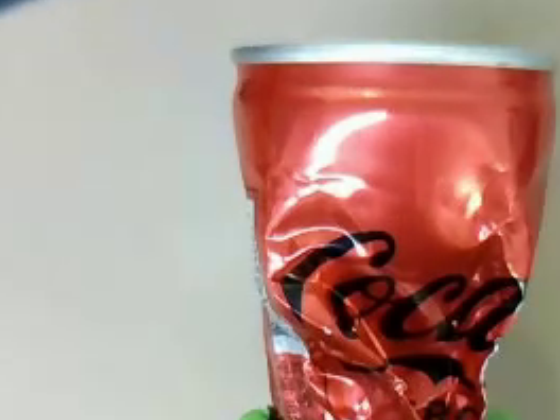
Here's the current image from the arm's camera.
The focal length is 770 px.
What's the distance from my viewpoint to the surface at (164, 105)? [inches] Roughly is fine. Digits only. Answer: 9
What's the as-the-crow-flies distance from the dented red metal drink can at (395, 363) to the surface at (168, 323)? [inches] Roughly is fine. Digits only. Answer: 6
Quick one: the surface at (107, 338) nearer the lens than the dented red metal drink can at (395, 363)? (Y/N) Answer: N.
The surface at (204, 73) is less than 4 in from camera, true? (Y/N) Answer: N.
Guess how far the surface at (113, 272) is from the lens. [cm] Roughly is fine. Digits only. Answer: 26
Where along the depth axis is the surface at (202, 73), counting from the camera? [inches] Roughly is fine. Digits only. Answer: 9
